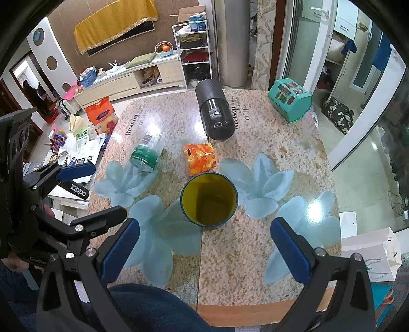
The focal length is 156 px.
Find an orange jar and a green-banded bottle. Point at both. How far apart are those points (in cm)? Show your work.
Orange jar: at (198, 158), depth ≈ 27.2 cm
Green-banded bottle: at (146, 153), depth ≈ 29.6 cm
Offset in the image plane ≈ 10.7 cm
Depth offset = 29.6 - 27.2 = 2.4 cm
Straight-line distance = √(offset in the image plane² + depth offset²) = √(10.7² + 2.4²) = 11.0 cm
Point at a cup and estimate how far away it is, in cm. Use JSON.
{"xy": [209, 201], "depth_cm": 27.9}
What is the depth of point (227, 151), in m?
0.337
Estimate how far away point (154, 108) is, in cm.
43.5
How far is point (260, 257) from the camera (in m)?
0.235
